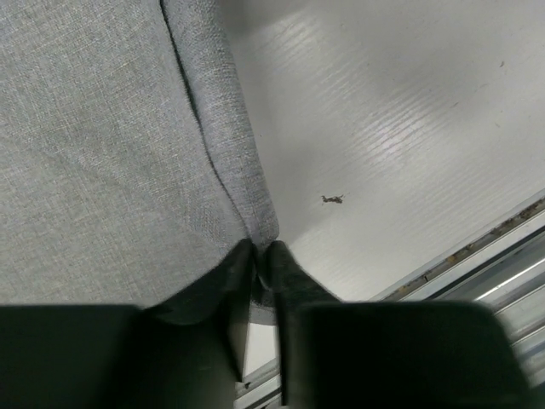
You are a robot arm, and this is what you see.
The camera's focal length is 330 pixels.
how far is the cloth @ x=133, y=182 off the gripper centerline, left or right?
left: 6.8 cm
gripper pushed 2 cm where it points... still short of the cloth? True or false?
true
